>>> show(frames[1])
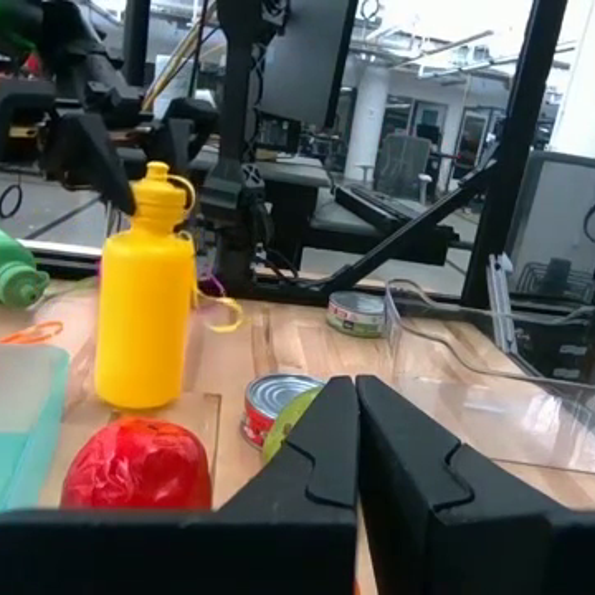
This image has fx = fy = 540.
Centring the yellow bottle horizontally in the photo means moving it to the right.
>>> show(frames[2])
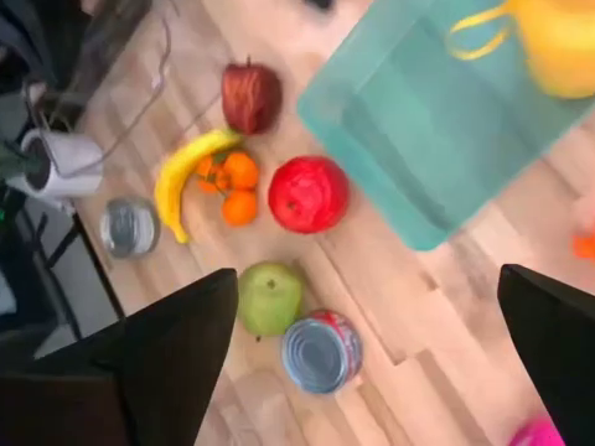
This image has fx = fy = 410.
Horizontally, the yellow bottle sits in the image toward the right.
